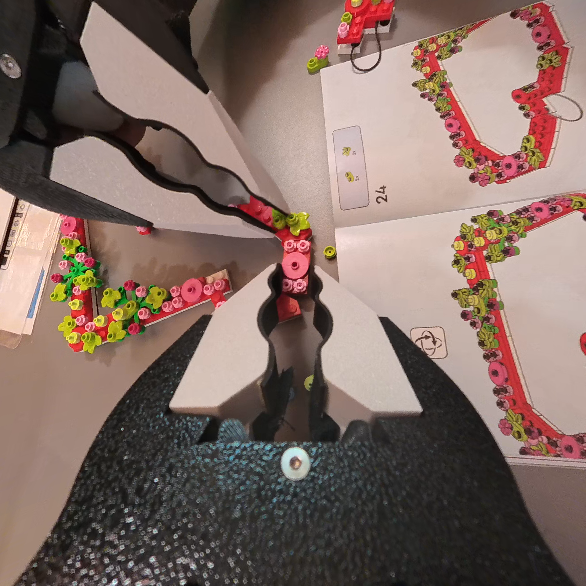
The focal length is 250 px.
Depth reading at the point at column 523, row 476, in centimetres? 11.1 cm
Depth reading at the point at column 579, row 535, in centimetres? 10.3 cm
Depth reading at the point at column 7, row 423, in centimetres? 19.5 cm
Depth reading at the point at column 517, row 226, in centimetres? 12.8 cm
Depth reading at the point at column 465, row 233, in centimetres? 13.5 cm
